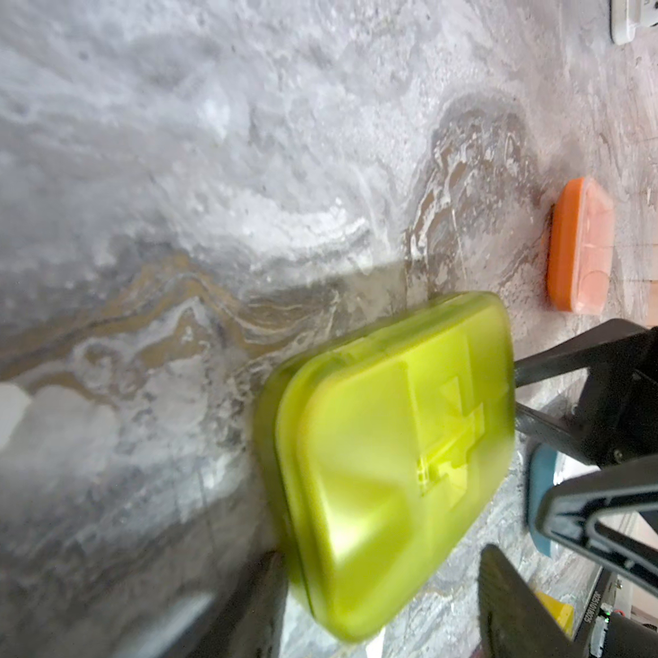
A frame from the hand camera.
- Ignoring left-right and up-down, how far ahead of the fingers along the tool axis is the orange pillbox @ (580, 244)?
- approx. 13.9 centimeters
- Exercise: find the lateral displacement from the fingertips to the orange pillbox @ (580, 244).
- 10.6 centimeters to the right
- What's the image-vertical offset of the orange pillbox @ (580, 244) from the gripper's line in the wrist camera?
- 4.3 centimeters up
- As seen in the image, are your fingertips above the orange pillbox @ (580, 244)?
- no
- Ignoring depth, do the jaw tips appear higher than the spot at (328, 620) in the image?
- yes
